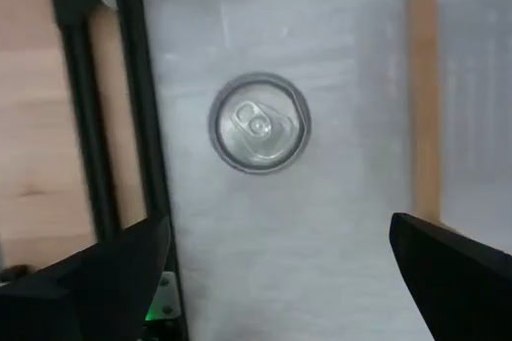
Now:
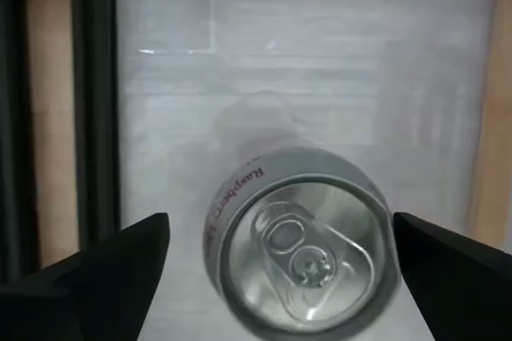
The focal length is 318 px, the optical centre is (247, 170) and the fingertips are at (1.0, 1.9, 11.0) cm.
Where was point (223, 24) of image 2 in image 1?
[233, 20]
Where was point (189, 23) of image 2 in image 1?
[199, 25]
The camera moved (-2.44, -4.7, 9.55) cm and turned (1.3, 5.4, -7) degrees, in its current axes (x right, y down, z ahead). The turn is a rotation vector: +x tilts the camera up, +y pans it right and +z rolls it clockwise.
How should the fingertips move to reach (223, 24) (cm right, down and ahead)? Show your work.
In image 1: (233, 20)
Lens distortion: small
With the camera's turn undone = (233, 20) rotated by (-1.3, -5.4, 7) degrees = (221, 25)
Shift in x = 221 − 223 = -2 px, too small to triangulate
Depth by eye ≈ 19.5 cm
Right of the camera = (x − centre x) × depth / focal length = (223 − 247) × 19.5 / 318 = -1.5 cm
Down from the camera = (y − centre y) × depth / focal length = (24 − 170) × 19.5 / 318 = -9.0 cm
Offset = (right, down, depth) − fingertips = (-1.5, -9.0, 19.5) − (1.0, 1.9, 11.0) = (-2.5, -10.9, 8.5) cm
Is that point where the fingertips would close? no
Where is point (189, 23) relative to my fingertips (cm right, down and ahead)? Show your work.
In image 1: (199, 25)
Lens distortion: small
With the camera's turn undone = (199, 25) rotated by (-1.3, -5.4, 7) degrees = (186, 25)
Shift in x = 186 − 189 = -3 px, too small to triangulate
Depth by eye ≈ 19.5 cm
Right of the camera = (x − centre x) × depth / focal length = (189 − 247) × 19.5 / 318 = -3.6 cm
Down from the camera = (y − centre y) × depth / focal length = (23 − 170) × 19.5 / 318 = -9.0 cm
Offset = (right, down, depth) − fingertips = (-3.6, -9.0, 19.5) − (1.0, 1.9, 11.0) = (-4.6, -10.9, 8.5) cm
Is that point where the fingertips would close? no
